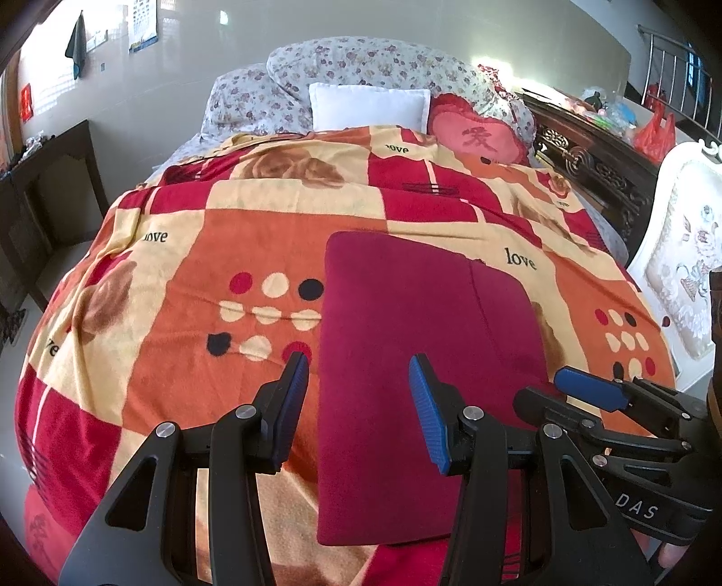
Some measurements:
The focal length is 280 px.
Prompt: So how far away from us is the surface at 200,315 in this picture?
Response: 0.262 meters

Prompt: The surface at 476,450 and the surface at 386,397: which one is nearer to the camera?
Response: the surface at 476,450

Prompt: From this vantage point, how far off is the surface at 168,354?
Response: 0.224 meters

